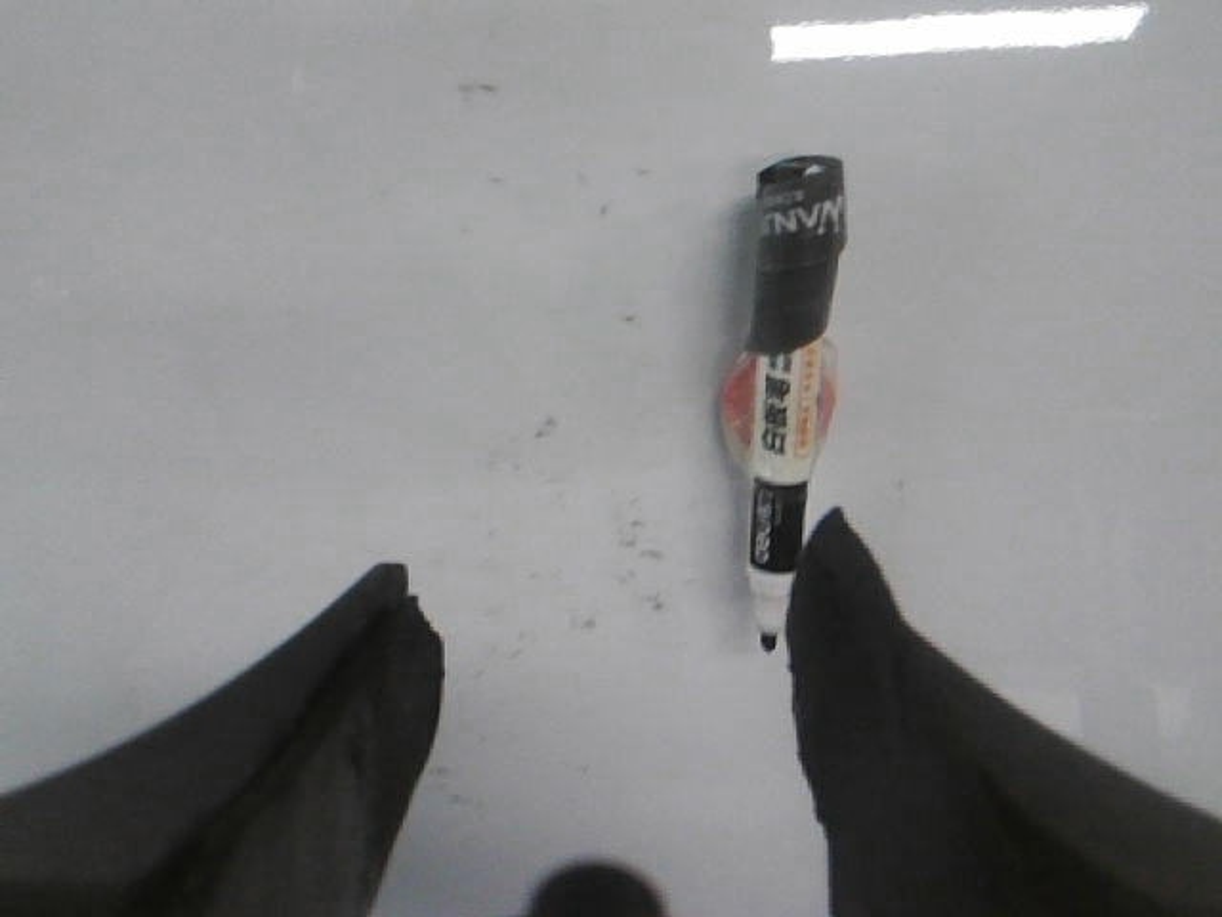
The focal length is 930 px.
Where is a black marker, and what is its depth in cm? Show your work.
Position in the image: (787, 402)
Endpoints: (748, 573), (818, 155)
Size in the image = sqrt((818 - 748)**2 + (573 - 155)**2) = 424 px
Physical size ~ 10.9 cm
Distance = focal length * physical size / size in the image = 930 * 10.9 / 424 = 23.9 cm
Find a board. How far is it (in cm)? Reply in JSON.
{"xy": [289, 287], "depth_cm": 25.5}
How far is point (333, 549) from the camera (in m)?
0.282
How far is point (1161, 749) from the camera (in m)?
0.280
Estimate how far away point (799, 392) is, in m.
0.227
